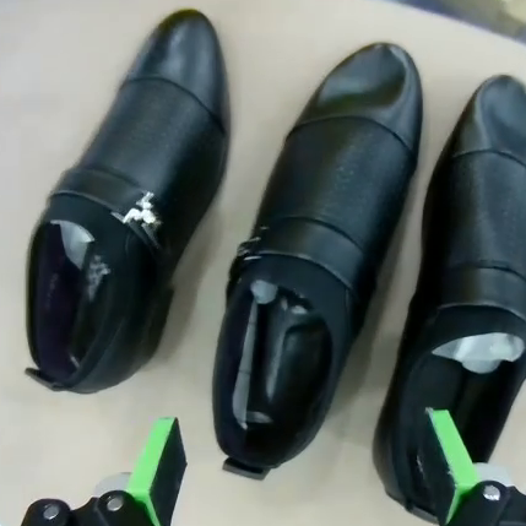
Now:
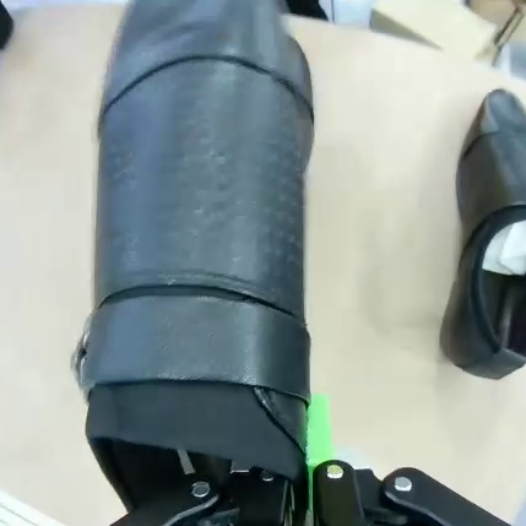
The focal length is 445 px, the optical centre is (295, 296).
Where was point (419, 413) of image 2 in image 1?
[348, 497]
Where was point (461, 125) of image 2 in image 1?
[442, 126]
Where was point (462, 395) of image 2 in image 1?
hidden
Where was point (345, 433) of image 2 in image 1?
[262, 505]
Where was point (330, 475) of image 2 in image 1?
on the gripper
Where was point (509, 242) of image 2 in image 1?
[466, 343]
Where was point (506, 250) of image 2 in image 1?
[463, 350]
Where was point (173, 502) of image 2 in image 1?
on the gripper
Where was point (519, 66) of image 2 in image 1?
out of view
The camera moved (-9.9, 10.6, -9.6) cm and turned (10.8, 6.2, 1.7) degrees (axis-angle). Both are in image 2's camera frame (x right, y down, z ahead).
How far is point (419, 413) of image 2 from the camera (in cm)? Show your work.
Match in image 1: (348, 497)
Lens distortion: too large to triangulate
Depth by eye ≈ 38.4 cm
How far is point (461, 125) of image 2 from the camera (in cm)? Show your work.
Match in image 1: (442, 126)
Lens distortion: too large to triangulate
Depth by eye ≈ 39.8 cm
